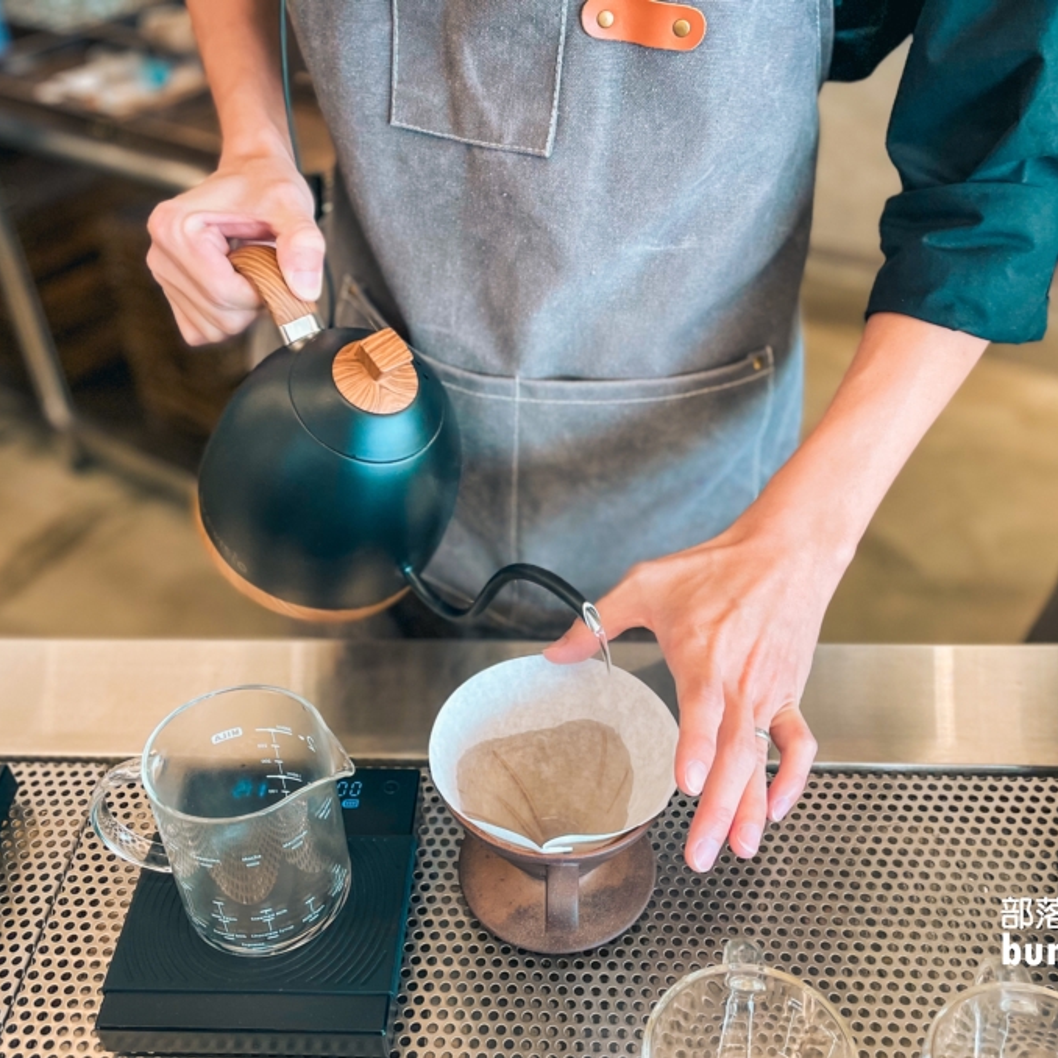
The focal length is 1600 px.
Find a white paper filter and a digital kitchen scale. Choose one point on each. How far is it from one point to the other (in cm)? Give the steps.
White paper filter: pixel (546, 709), depth ≈ 74.7 cm
Digital kitchen scale: pixel (287, 983), depth ≈ 67.9 cm
Difference in the image plane ≈ 15.7 cm
Depth difference = 74.7 - 67.9 = 6.8 cm
Distance = √(difference in the image plane² + depth difference²) = √(15.7² + 6.8²) = 17.1 cm
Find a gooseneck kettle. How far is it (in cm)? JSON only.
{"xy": [336, 473], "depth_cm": 73.2}
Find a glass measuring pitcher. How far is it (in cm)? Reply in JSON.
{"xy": [241, 818], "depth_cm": 65.1}
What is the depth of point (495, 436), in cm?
93.5
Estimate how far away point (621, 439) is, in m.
0.934
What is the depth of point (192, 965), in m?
0.688
